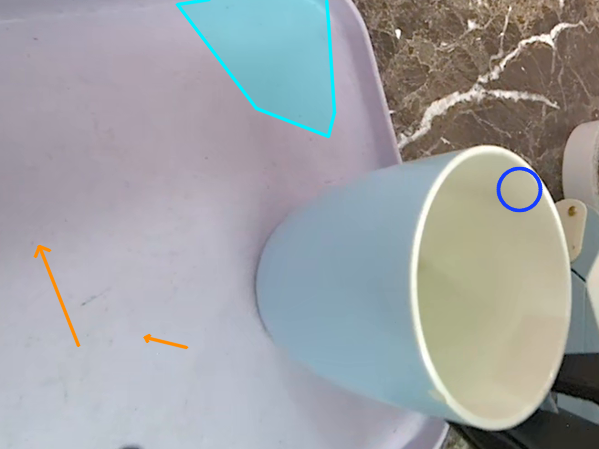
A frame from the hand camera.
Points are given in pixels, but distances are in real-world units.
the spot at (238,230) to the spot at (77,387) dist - 7cm
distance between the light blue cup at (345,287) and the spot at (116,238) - 8cm
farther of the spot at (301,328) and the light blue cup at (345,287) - the spot at (301,328)
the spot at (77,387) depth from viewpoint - 23cm
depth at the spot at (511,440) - 21cm
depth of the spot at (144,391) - 24cm
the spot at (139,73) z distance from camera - 24cm
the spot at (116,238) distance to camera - 24cm
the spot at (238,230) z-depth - 26cm
